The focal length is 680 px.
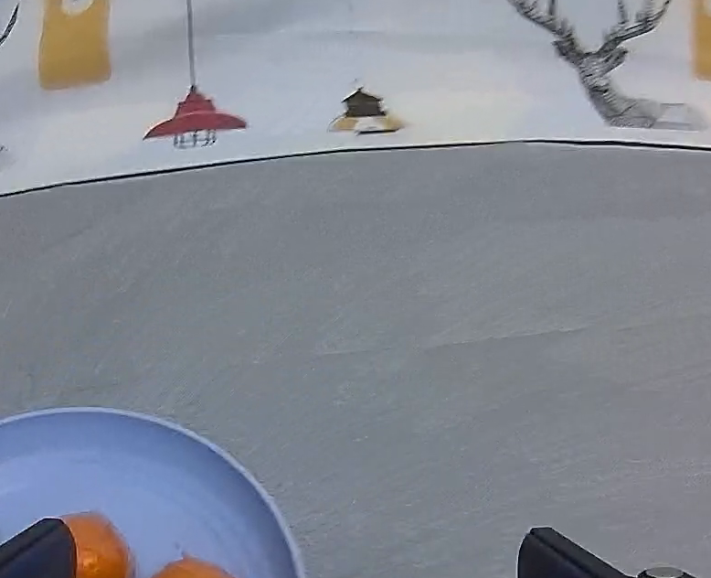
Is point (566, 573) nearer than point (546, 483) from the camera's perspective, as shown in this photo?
Yes

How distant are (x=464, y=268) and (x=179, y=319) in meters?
0.168

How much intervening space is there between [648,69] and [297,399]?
0.523m

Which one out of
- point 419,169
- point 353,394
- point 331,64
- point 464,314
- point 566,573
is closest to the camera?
point 566,573

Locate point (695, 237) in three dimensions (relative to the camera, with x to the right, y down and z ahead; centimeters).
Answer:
(24.1, -4.2, 44.5)

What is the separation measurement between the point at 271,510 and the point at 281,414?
7.6cm

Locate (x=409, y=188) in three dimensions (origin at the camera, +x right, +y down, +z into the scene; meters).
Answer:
(0.038, -0.069, 0.470)

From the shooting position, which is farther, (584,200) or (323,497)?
(584,200)

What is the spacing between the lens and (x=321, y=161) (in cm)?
49.9

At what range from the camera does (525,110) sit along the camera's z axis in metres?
0.574

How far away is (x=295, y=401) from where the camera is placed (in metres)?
0.322

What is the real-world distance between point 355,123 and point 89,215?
22.3cm

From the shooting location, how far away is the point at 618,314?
1.239ft

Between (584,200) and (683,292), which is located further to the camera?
(584,200)

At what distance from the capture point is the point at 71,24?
52.2cm

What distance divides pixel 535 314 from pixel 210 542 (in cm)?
21.7

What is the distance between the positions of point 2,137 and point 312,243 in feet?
1.007

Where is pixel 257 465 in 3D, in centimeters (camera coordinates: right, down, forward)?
(-4.3, 7.7, 29.2)

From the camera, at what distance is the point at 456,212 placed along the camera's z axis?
0.450 meters

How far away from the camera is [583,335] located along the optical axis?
1.192 ft

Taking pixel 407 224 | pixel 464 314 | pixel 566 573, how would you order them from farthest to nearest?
pixel 407 224 > pixel 464 314 > pixel 566 573

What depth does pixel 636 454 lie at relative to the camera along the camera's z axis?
0.984ft

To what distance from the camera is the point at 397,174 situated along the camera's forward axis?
48.5 centimetres
